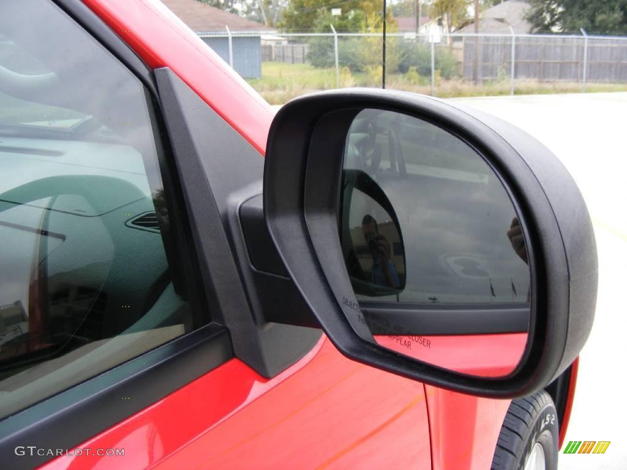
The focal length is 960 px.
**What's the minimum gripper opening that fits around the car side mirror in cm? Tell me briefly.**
Maybe 27 centimetres.

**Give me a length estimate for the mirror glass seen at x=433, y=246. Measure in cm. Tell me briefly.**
Around 21 centimetres long.

